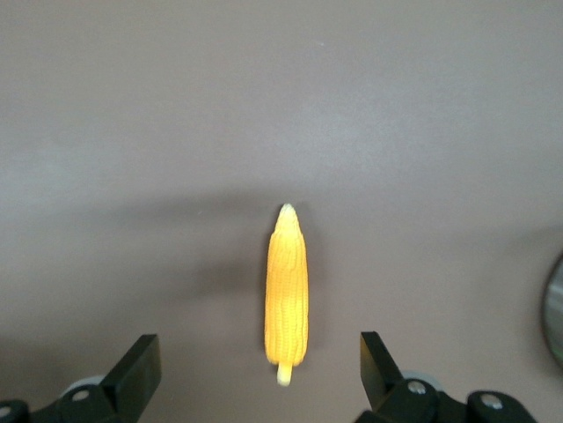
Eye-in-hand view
Query: how wide would u say the corn is
Report lengths in centimeters.
Result: 4.5
Query: From the image, estimate how long the corn really is. Report lengths in centimeters.
Result: 21.5
